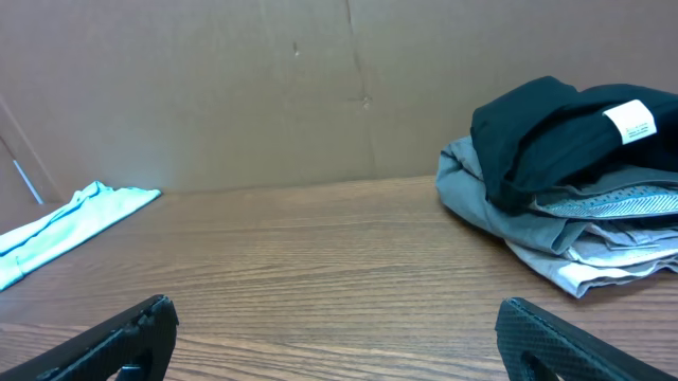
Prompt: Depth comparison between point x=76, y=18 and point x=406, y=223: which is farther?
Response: point x=76, y=18

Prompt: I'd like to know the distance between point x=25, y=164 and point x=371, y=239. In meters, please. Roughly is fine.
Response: 0.92

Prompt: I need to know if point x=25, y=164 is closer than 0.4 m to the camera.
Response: No.

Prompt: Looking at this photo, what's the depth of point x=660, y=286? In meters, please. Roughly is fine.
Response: 0.31

